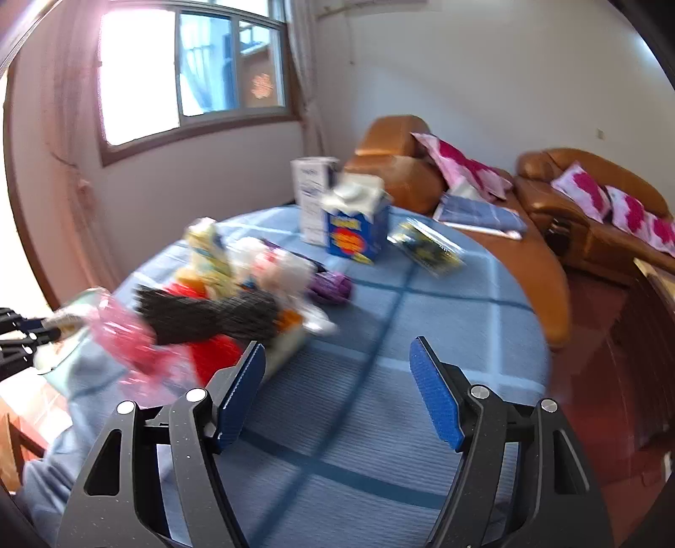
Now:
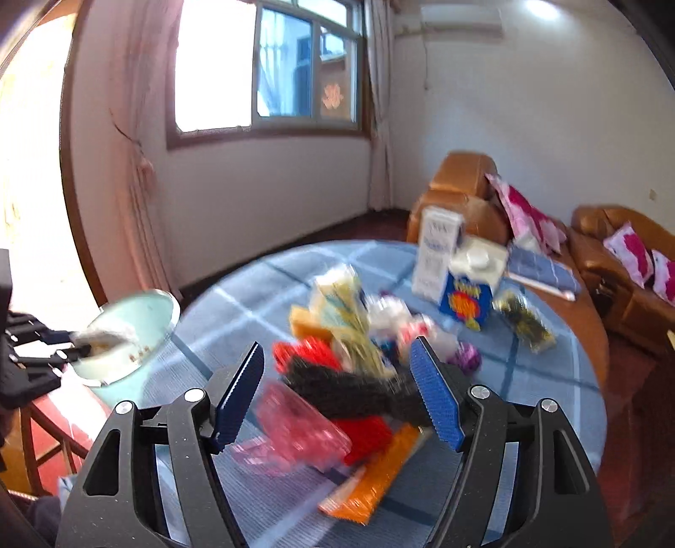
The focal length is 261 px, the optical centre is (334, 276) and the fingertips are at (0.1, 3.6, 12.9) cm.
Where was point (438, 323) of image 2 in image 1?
[307, 258]
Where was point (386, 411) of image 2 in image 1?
[217, 325]
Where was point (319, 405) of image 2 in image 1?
[158, 328]
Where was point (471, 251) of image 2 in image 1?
[342, 185]
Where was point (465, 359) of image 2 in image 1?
[334, 285]
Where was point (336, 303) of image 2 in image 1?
[204, 253]
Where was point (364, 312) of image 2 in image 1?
[223, 254]
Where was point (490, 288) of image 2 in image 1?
[364, 216]
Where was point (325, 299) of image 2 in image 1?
[197, 253]
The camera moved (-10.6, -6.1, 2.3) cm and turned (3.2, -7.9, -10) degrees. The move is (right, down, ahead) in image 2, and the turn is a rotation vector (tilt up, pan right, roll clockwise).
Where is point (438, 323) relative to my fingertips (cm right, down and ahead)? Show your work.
In image 1: (307, 258)
Lens distortion: too large to triangulate
Depth ≈ 33.5 cm
Right of the camera ≈ 14.3 cm
Down from the camera ≈ 6.5 cm
Offset = (right, down, depth) - fingertips = (14.3, 6.5, 33.5) - (0.1, 3.6, 12.9) = (14.2, 2.9, 20.6) cm
Would the fingertips close on that exact spot? no
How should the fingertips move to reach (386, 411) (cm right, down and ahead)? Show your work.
In image 1: (217, 325)
Lens distortion: too large to triangulate
Depth ≈ 17.0 cm
Right of the camera ≈ 3.8 cm
Down from the camera ≈ 9.9 cm
Offset = (right, down, depth) - fingertips = (3.8, 9.9, 17.0) - (0.1, 3.6, 12.9) = (3.7, 6.3, 4.1) cm
Would the fingertips close on that exact spot? no
